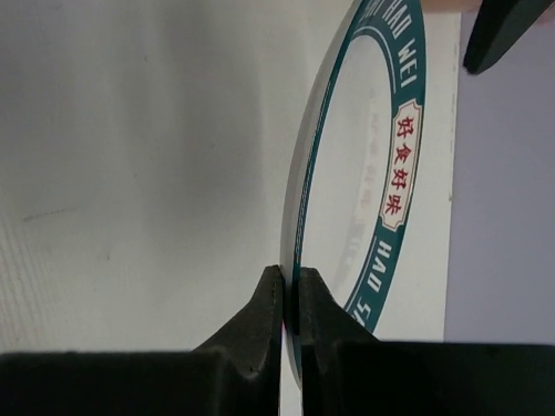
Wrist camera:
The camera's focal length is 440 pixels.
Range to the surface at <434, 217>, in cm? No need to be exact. About 68 cm.
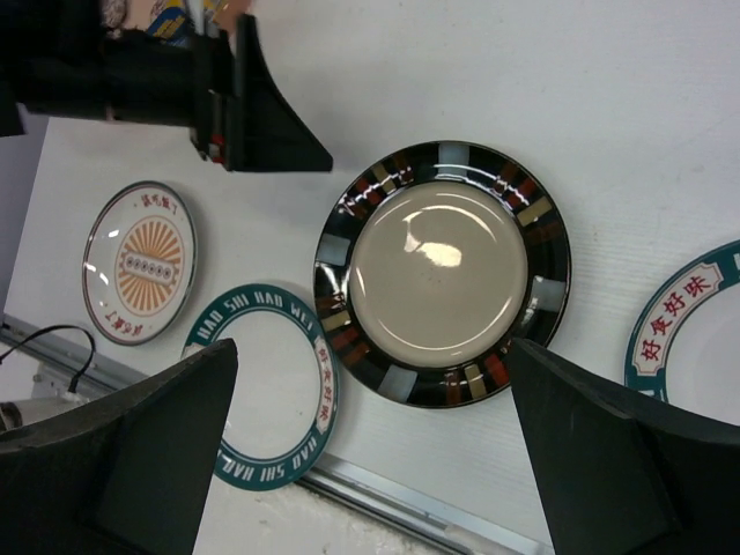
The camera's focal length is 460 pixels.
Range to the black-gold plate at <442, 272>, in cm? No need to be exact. About 39 cm.
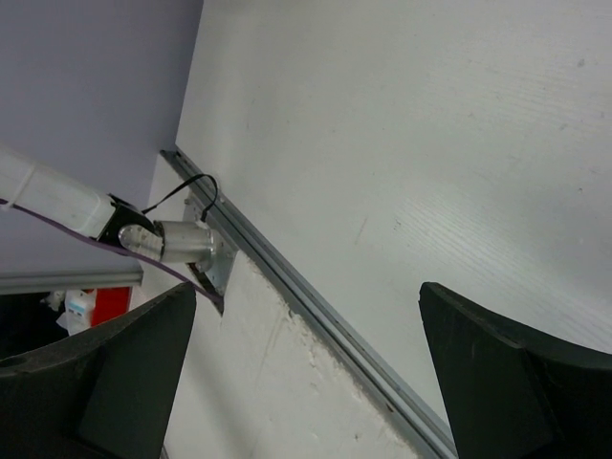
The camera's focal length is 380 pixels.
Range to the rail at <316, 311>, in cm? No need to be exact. About 41 cm.
